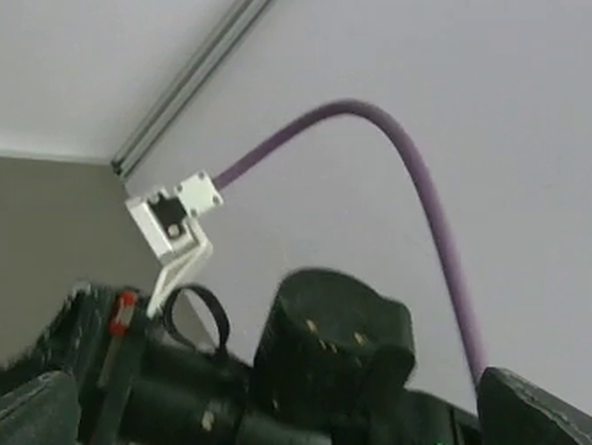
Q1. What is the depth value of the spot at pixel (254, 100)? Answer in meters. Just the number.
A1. 0.992

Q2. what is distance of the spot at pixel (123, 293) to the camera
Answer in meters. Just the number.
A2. 0.320

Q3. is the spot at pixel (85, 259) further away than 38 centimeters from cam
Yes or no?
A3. Yes

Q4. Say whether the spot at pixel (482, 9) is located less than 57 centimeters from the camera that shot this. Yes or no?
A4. No

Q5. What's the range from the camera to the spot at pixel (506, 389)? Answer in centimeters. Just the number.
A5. 13.1

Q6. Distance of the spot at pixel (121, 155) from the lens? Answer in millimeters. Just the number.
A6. 1100

